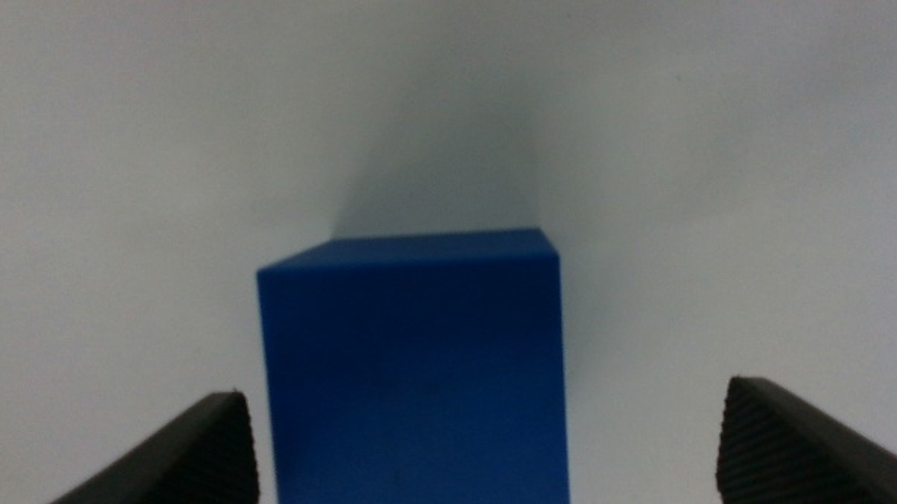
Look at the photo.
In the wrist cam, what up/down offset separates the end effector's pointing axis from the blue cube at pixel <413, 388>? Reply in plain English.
In the eye-in-hand camera, the up/down gap between the gripper's aim and the blue cube at pixel <413, 388> is 1.1 centimetres up.

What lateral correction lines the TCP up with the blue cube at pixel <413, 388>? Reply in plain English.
Centering the tool tip on the blue cube at pixel <413, 388> calls for a sideways translation of 1.4 centimetres to the left.

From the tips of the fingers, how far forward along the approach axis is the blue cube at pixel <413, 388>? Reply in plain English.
Along where the gripper points, the separation between its tips and the blue cube at pixel <413, 388> is 0.7 centimetres.

